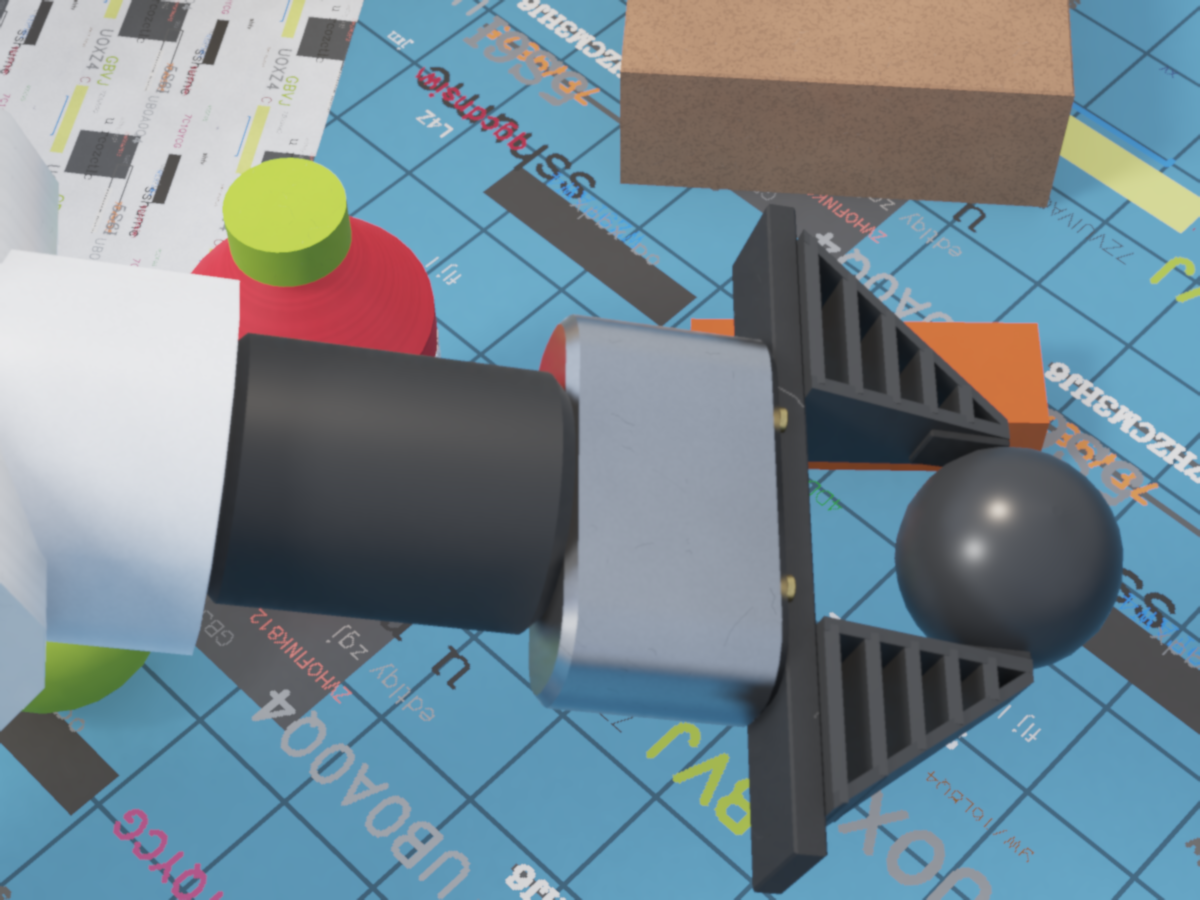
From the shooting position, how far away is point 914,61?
664 mm

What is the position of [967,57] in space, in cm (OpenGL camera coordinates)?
(11.3, 12.1, -66.5)

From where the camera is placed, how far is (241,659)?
607 mm

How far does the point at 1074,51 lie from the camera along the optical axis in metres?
0.74

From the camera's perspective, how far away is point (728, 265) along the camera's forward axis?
2.255ft

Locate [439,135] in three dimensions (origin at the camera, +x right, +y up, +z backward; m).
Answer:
(-0.053, 0.105, -0.720)

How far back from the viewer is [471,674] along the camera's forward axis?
1.982 feet

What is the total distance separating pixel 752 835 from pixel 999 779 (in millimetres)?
219

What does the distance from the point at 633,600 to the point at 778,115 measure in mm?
335

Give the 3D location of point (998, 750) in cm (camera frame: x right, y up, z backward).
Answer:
(10.9, -8.2, -59.0)

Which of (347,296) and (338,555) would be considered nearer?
(338,555)

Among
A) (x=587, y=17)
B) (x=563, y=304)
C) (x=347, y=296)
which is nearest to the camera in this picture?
(x=347, y=296)

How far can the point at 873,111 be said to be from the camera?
2.195 ft

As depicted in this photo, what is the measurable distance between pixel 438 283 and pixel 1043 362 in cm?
19.0

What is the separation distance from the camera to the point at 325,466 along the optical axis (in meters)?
0.36

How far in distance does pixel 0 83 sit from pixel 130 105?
4.7 cm

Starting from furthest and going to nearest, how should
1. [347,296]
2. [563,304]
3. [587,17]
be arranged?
[587,17]
[563,304]
[347,296]

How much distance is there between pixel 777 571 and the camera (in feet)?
1.25

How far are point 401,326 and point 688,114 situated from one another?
17.0cm

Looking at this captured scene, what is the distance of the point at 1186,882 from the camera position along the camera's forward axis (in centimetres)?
56.8

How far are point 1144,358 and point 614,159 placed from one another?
18.3cm

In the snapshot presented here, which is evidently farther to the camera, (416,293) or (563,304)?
(563,304)
